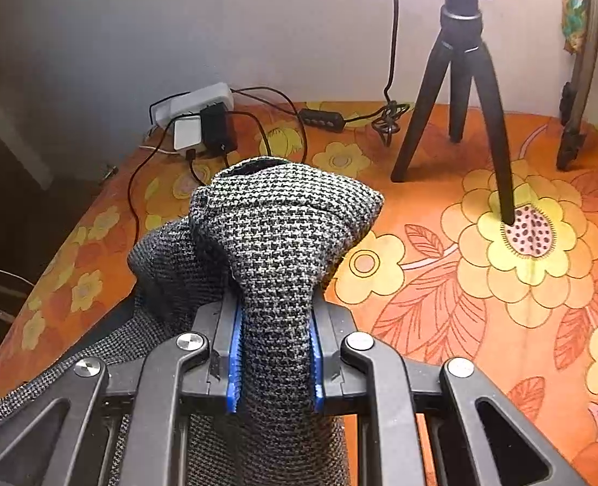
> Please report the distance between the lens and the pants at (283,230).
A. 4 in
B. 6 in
A.
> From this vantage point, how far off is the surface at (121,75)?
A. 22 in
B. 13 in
A.
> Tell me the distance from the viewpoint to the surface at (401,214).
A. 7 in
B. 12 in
B.
